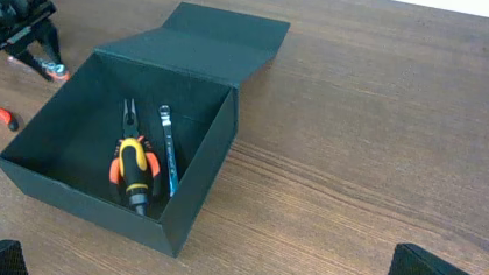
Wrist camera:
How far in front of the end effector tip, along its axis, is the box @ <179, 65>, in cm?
approximately 37.3 centimeters
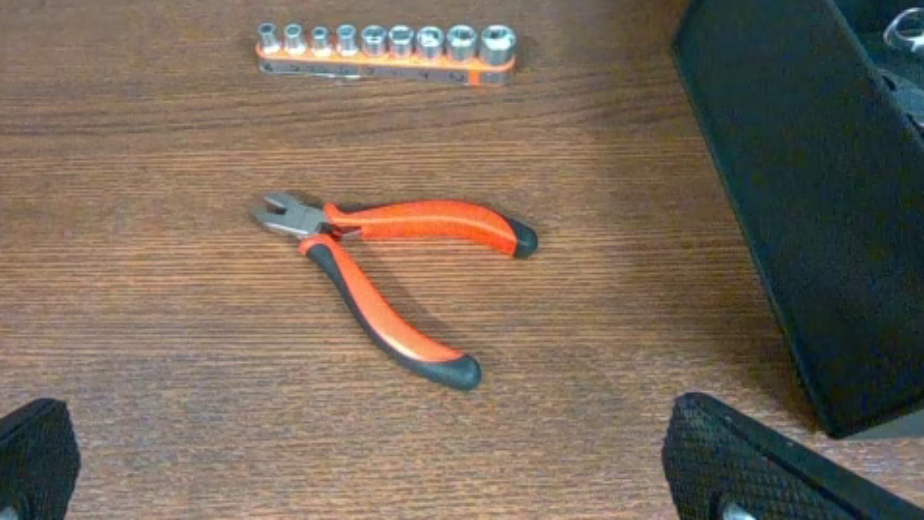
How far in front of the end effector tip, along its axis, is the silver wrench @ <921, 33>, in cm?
approximately 21.2 centimeters
